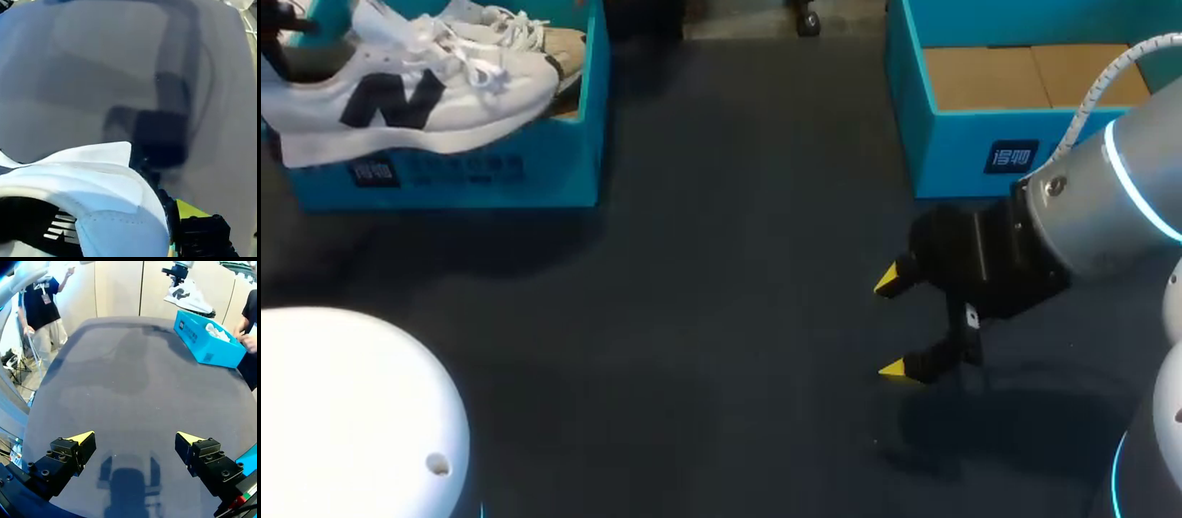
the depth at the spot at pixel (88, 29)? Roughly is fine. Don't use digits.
three hundred ninety millimetres
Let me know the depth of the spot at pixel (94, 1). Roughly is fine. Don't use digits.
four hundred eight millimetres
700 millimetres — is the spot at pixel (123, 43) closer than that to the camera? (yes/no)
yes
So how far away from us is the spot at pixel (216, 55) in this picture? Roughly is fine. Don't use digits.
three hundred seventy-one millimetres
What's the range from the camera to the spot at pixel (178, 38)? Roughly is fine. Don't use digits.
three hundred eighty millimetres
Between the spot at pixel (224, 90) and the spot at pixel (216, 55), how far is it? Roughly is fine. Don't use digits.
one hundred three millimetres
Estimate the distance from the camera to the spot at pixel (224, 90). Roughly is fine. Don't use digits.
three hundred fifty-seven millimetres
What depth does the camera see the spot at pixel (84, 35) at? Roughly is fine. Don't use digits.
three hundred eighty-eight millimetres
